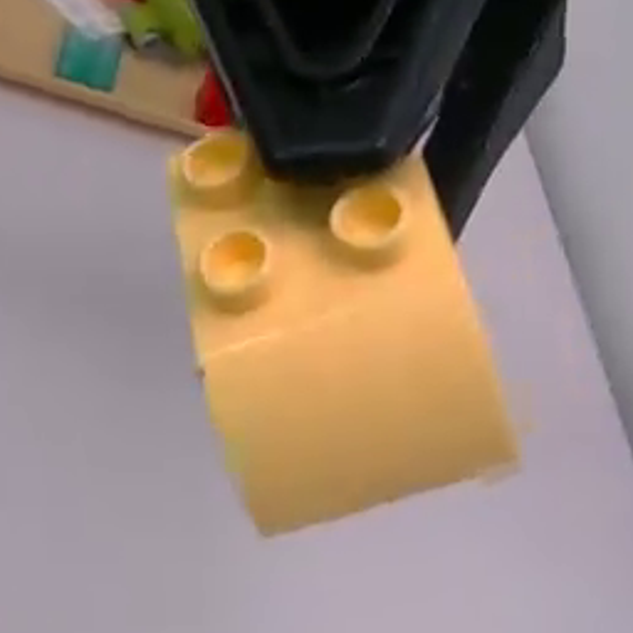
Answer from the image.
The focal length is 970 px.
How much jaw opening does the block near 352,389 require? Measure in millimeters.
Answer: 30 mm.
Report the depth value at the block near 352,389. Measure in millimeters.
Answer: 105 mm.
